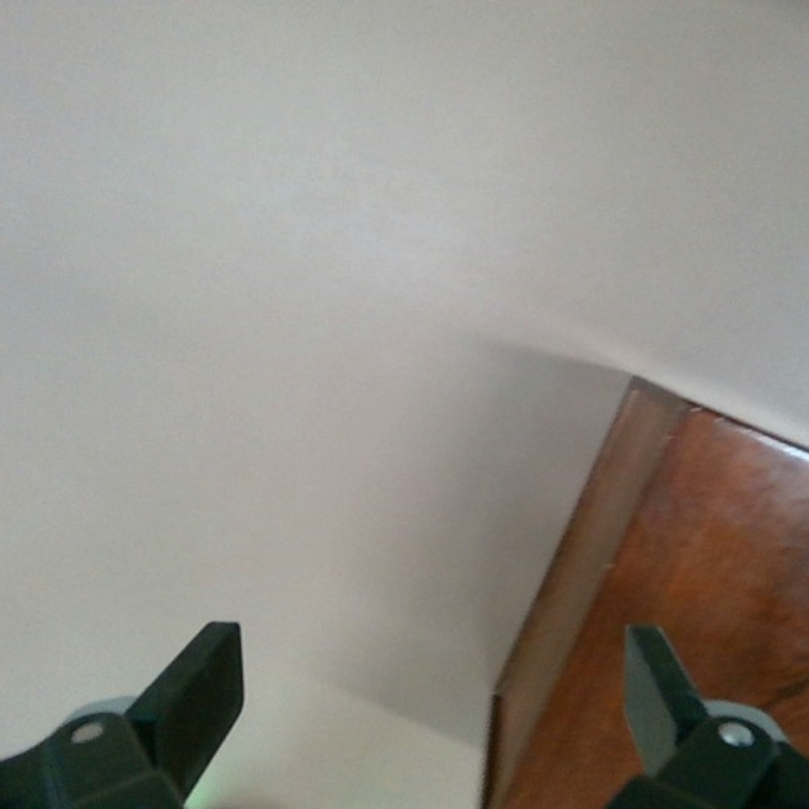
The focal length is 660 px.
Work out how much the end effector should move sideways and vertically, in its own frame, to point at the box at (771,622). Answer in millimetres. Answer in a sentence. In the end effector's frame, pointing the fingers straight at the box at (771,622) calls for a shift of 193 mm right and 88 mm down.
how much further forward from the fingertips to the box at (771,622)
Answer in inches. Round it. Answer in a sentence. Along the tool axis, the box at (771,622) sits beyond the tool tip by 9 in.
